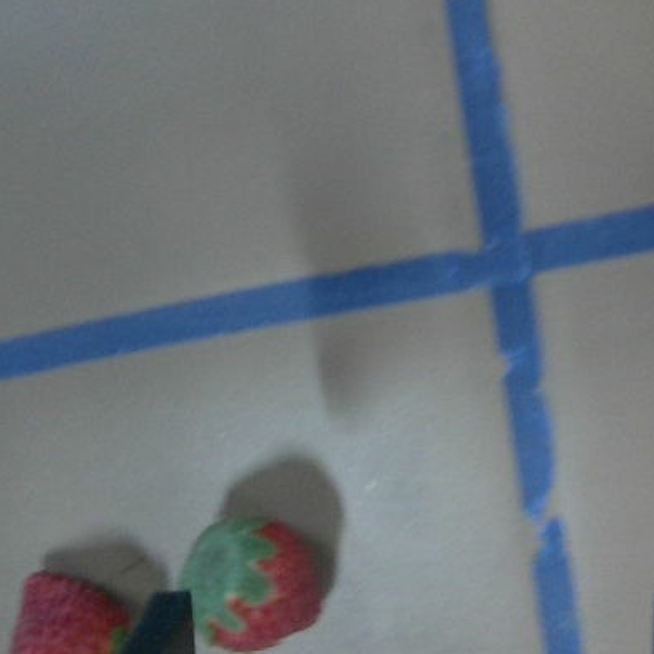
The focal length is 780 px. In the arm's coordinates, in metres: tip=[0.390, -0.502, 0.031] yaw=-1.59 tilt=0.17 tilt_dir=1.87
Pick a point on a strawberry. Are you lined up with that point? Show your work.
Strawberry: at (69, 633)
Where the gripper would land: (432, 539)
Gap right in the image ≈ -0.089 m
Gap up in the image ≈ -0.021 m
Image right, in the arm's axes = (cos(yaw), sin(yaw)) = (cos(-1.59), sin(-1.59)) = (-0.019, -1.000)
Image up, in the arm's axes = (-sin(yaw), cos(yaw)) = (1.000, -0.019)
Move = gap right * image right + gap up * image up = -0.089 * (-0.019, -1.000) + (-0.021) * (1.000, -0.019) = (-0.019, 0.089) m
Goal = tip + move = (0.390, -0.502) + (-0.019, 0.089) = (0.371, -0.413) m
Length of the move = sqrt((-0.019)^2 + 0.089^2) = 0.091 m
Lined up (within 0.02 m)? 0.091 >= 0.02, so no
